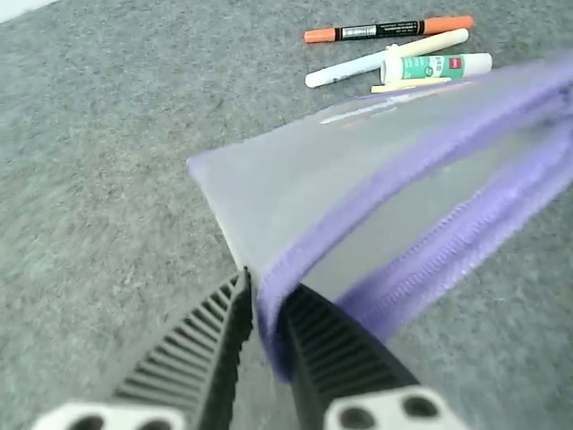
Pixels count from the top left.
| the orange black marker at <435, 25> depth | 13.5 in |
